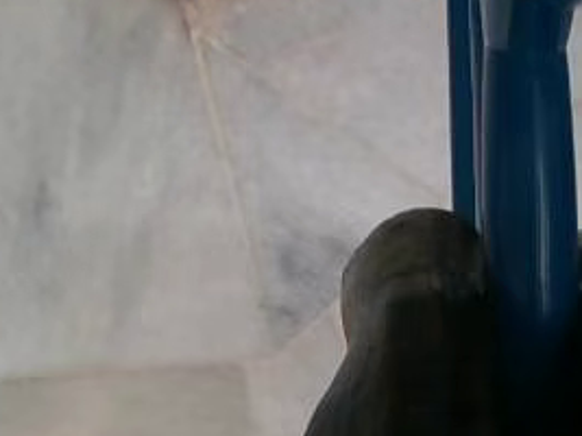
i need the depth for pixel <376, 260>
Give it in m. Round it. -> 0.09 m.
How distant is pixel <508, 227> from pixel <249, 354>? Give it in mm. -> 680 mm.
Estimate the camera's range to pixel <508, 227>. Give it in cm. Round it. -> 8 cm.
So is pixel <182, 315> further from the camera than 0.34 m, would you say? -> Yes.
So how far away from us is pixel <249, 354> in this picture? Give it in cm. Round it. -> 74 cm.
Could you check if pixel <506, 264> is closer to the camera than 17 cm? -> Yes.
